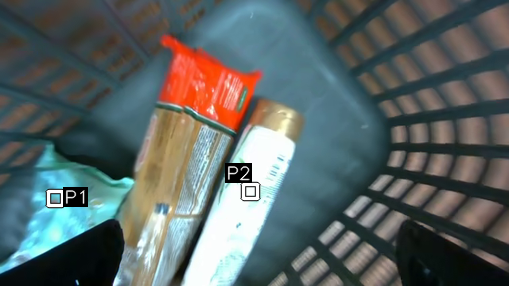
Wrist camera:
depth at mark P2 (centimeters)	21.2
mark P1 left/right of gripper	left
